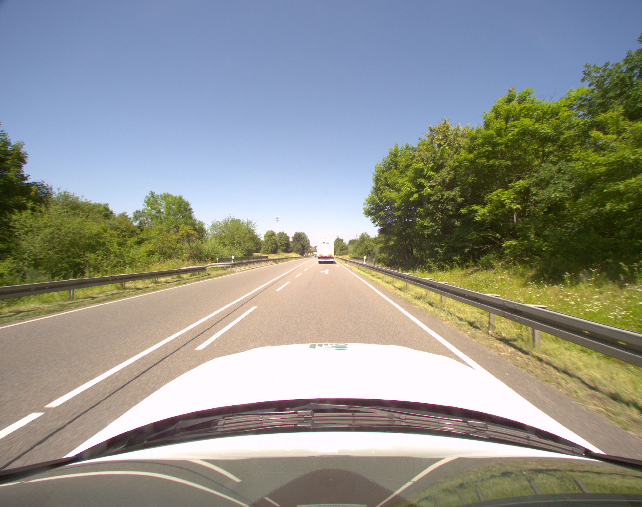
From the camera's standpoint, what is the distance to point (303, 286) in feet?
36.3

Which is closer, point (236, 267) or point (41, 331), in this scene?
point (41, 331)

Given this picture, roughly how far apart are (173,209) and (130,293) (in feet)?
102

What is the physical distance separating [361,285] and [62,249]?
14.8m

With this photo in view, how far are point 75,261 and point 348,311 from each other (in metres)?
14.2

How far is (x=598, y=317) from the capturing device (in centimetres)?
489

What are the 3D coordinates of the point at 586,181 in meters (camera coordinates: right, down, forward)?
(7.58, -2.02, 6.99)

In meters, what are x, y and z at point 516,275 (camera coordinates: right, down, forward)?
(7.71, 0.93, 9.67)

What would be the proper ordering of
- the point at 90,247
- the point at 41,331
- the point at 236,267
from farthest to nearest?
the point at 236,267 > the point at 90,247 > the point at 41,331

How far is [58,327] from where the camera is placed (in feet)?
16.8

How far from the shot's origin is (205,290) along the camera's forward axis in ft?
33.3

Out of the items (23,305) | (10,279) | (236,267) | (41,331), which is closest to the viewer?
(41,331)

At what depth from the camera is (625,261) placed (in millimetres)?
6769

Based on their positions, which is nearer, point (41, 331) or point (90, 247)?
point (41, 331)

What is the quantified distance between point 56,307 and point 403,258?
74.3 feet

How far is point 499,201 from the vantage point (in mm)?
11615

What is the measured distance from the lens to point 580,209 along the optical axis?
23.0 ft

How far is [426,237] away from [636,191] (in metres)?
11.2

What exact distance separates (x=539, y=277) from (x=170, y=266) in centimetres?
1994

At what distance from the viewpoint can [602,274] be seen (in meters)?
6.84

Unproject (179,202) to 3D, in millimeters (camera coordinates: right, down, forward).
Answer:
(-22447, -7559, 37002)

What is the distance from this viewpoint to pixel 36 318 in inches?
231

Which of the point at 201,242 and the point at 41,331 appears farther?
the point at 201,242
